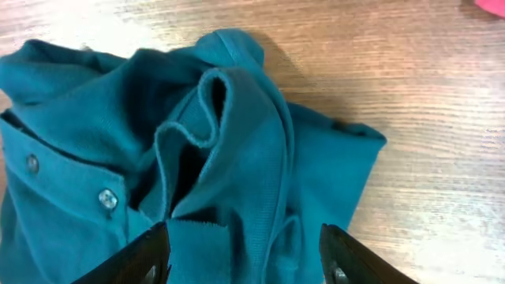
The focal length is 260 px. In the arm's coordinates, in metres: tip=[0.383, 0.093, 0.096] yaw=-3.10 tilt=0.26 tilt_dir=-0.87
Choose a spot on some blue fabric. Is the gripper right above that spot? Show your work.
Blue fabric: pixel (169, 127)
Where the gripper would land: (263, 190)
Gap right in the picture ≈ -0.048 m
Gap up in the picture ≈ 0.034 m
Picture right, in the arm's axes = (cos(yaw), sin(yaw)) = (cos(-3.10), sin(-3.10)) = (-0.999, -0.042)
Picture up, in the arm's axes = (-sin(yaw), cos(yaw)) = (0.042, -0.999)
Move = gap right × picture right + gap up × picture up = -0.048 × (-0.999, -0.042) + 0.034 × (0.042, -0.999) = (0.049, -0.032) m
Target = tip + move = (0.383, 0.093) + (0.049, -0.032) = (0.432, 0.061) m
Length of the move = √(0.049² + (-0.032)²) = 0.059 m
Lined up (within 0.02 m)? 0.059 ≥ 0.02, so no
